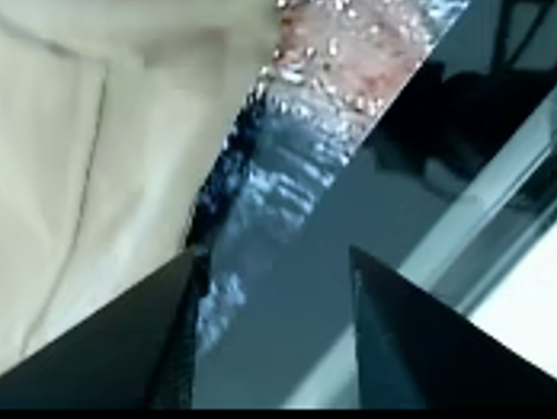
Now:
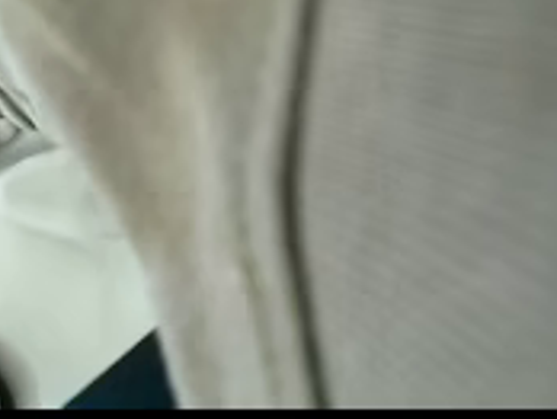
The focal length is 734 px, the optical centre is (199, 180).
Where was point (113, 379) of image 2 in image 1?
on the gripper
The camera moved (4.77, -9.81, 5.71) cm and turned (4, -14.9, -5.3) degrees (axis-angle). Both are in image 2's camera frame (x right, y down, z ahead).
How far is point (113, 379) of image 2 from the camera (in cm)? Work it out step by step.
Match in image 1: it moves with the camera, so can't triangulate
Depth ~ 10.5 cm
